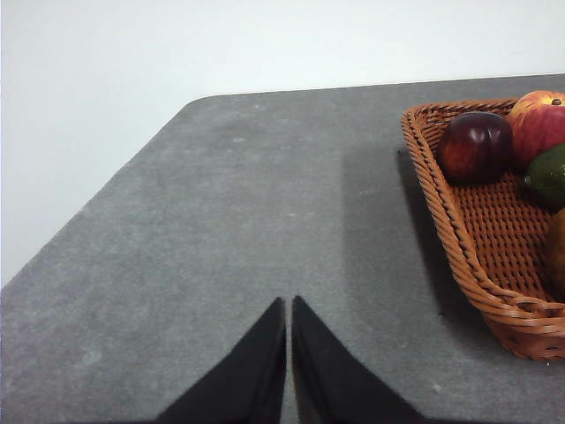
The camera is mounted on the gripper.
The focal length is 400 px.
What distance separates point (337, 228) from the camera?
Looks like 354 mm.

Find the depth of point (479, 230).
Depth: 316 mm.

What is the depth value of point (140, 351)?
The camera is 261 mm from point (140, 351).

